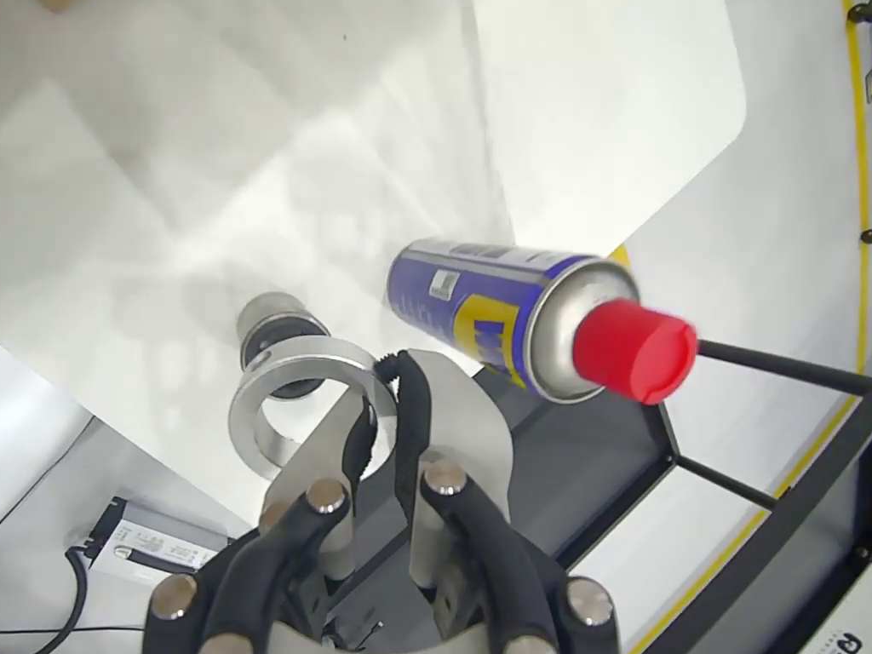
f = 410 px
Q: Measured side to side, is the red cap larger than 2.9 cm? True or false?
A: true
Q: What distance is the red cap from the camera at, in centimetres?
A: 13.4 cm from the camera.
